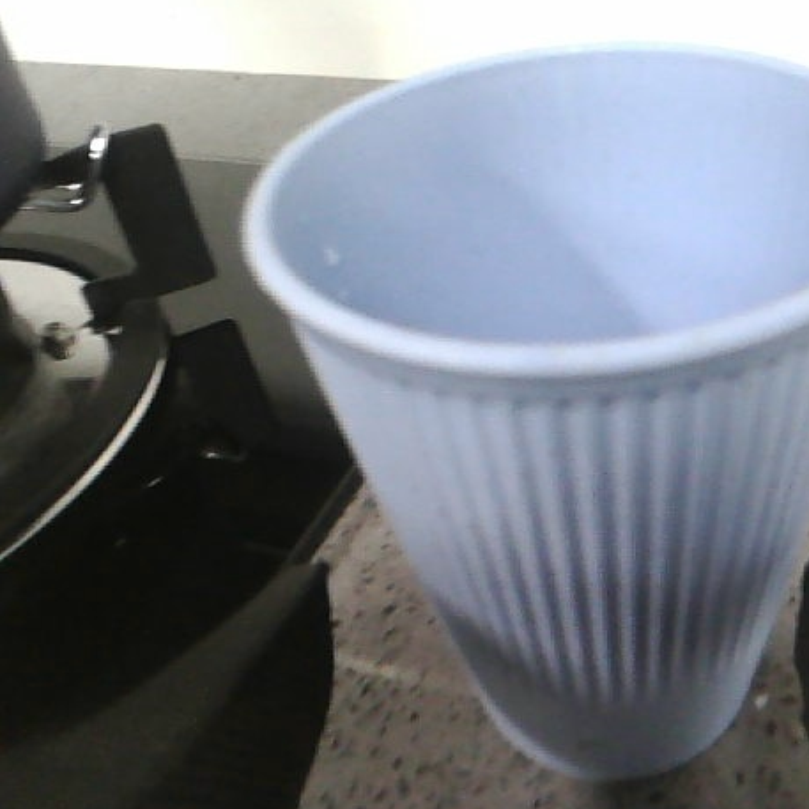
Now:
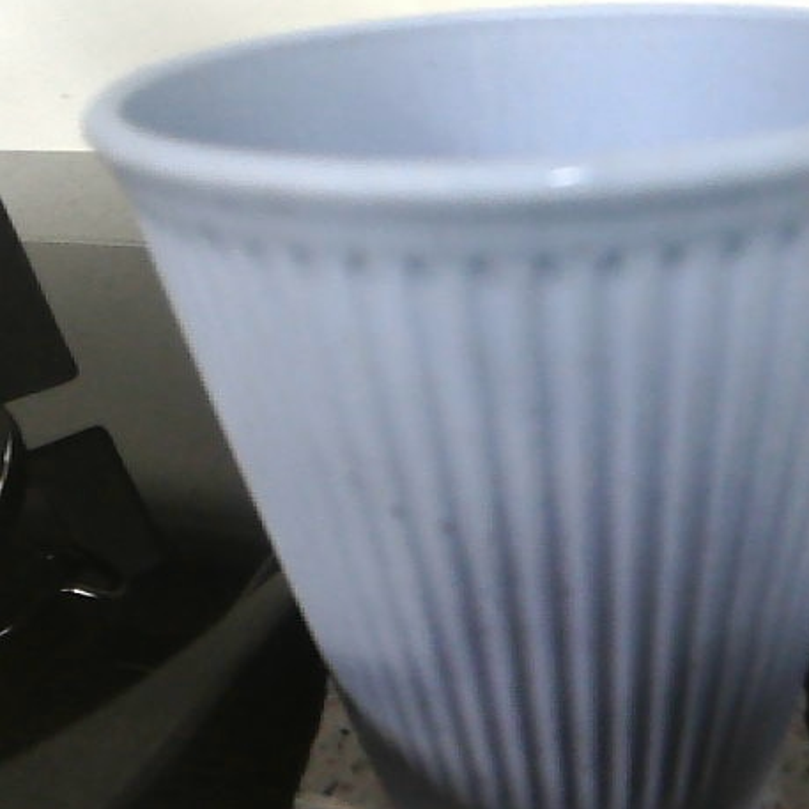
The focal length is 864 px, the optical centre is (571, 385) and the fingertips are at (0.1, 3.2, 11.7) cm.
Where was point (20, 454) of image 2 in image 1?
[171, 348]
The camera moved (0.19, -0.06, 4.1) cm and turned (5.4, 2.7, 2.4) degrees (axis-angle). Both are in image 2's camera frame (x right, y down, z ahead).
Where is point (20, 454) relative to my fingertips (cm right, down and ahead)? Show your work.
In image 1: (171, 348)
Lens distortion: small
Without the rotation = (171, 348) rotated by (-5.4, -2.7, -2.4) degrees = (120, 448)
Shift in x = 120 - 20 = 100 px
Pixels from centre = 120 - 571 = -451 px
Depth = (focal length · move right - pixels from centre · move ahead) / shift = (864 · 0.19 - (-451) · 4.1) / 100 = (164.16 - (-1849.1)) / 100 = 2013.26 / 100 = 20.1 cm
Right of the camera = (x - centre x) · depth / focal length = (20 - 571) · 20.1 / 864 = -12.8 cm
Down from the camera = (y - centre y) · depth / focal length = (454 - 385) · 20.1 / 864 = 1.6 cm
From the fingertips = (right, down, depth) - fingertips = (-12.8, 1.6, 20.1) - (0.1, 3.2, 11.7) = (-12.9, -1.6, 8.4) cm
If I closed now, would that point be between the fingertips? no
